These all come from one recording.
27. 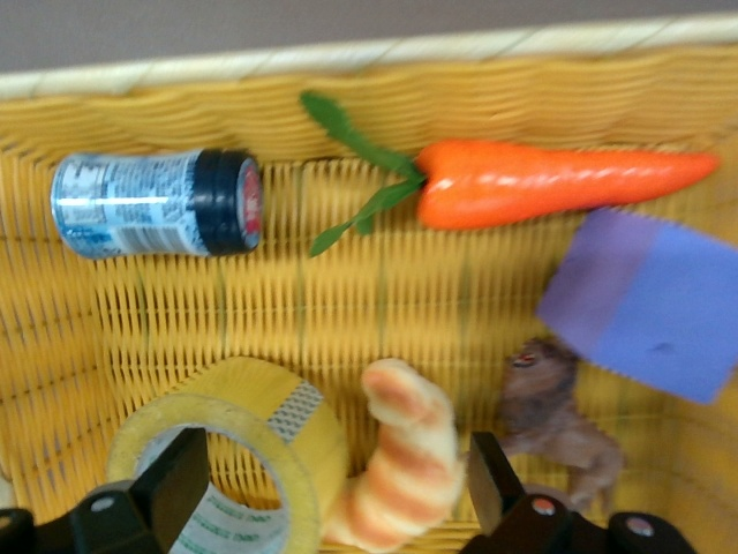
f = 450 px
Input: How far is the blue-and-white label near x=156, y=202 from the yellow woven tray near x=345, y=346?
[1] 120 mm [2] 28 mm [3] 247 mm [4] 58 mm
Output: 1
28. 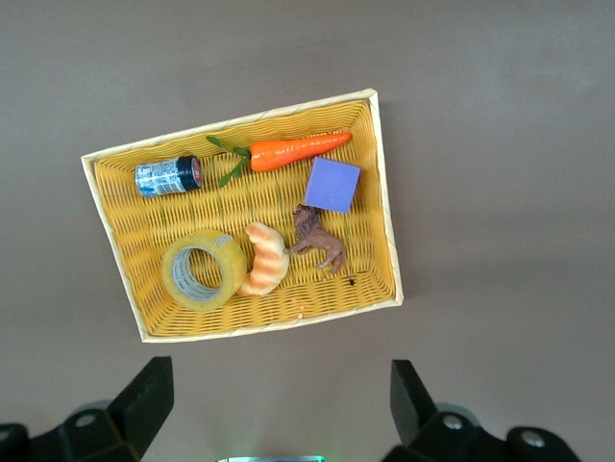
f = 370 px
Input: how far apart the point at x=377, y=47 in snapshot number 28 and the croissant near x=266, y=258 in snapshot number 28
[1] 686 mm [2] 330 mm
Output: 2
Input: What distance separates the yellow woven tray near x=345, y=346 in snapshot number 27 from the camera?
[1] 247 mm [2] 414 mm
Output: 1
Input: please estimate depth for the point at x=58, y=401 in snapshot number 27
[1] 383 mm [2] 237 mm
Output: 2
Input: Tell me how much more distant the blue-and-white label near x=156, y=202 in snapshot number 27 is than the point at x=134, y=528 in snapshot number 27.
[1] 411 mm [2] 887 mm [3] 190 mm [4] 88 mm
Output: 4
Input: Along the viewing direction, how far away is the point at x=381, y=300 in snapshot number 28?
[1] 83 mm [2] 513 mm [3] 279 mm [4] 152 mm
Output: 2
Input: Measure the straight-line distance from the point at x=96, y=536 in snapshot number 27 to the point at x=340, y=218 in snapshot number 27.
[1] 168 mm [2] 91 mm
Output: 1
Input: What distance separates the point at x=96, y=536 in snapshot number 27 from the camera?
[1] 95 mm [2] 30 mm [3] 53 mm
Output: 1
